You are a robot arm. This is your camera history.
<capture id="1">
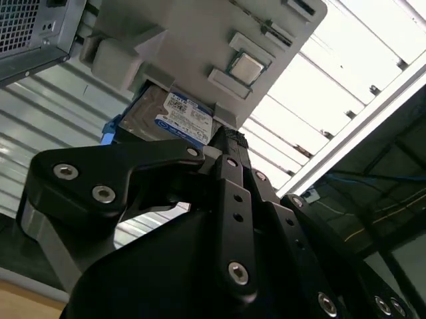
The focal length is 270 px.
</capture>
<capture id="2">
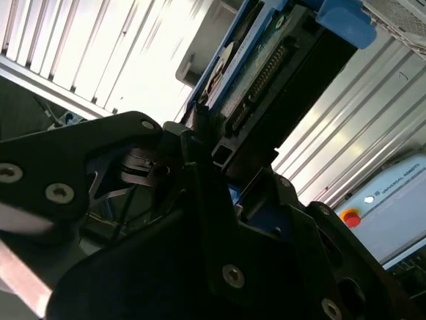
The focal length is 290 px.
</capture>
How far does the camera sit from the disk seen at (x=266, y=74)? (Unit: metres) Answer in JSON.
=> {"value_m": 0.111}
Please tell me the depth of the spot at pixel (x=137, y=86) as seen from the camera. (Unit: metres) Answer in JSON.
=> {"value_m": 0.494}
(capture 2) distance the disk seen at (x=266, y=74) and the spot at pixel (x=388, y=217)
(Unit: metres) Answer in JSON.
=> {"value_m": 0.608}
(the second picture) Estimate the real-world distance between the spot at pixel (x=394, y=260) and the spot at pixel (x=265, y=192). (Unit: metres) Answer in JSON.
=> {"value_m": 0.700}
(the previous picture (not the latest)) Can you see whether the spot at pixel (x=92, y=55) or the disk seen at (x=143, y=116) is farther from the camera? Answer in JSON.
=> {"value": "spot at pixel (x=92, y=55)"}
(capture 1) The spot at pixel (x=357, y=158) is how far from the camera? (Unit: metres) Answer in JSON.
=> {"value_m": 1.291}
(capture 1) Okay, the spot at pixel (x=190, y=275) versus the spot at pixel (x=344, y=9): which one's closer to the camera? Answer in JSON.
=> {"value": "spot at pixel (x=190, y=275)"}
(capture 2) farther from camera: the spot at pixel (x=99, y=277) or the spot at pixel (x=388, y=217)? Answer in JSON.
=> {"value": "spot at pixel (x=388, y=217)"}
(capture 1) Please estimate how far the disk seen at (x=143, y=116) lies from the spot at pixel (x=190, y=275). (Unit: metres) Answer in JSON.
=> {"value_m": 0.191}
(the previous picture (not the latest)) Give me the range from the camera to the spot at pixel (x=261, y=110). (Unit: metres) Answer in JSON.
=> {"value_m": 0.358}
